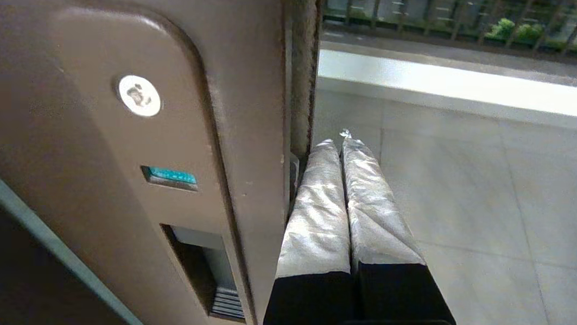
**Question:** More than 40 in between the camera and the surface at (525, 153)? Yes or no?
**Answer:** Yes.

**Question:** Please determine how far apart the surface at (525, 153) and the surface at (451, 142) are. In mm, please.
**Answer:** Approx. 335 mm.

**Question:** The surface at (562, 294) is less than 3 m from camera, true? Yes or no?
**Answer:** Yes.

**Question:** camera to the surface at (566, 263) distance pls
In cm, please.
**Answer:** Approx. 121.0 cm.

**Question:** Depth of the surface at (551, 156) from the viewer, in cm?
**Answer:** Approx. 152.6 cm.

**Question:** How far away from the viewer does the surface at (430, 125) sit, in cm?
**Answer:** Approx. 163.4 cm.

